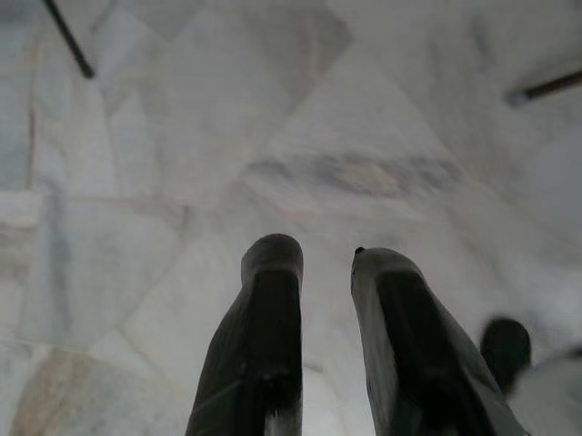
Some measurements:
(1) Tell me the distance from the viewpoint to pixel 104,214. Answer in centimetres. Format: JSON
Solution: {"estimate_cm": 77.9}
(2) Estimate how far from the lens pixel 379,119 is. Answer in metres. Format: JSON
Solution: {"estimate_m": 0.695}
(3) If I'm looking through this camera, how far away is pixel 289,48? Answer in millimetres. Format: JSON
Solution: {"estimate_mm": 806}
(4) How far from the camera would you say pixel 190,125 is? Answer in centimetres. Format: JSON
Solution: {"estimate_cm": 79.3}
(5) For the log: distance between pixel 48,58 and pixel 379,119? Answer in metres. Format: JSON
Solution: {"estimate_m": 0.786}
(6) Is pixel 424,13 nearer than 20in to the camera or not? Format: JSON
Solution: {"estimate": false}
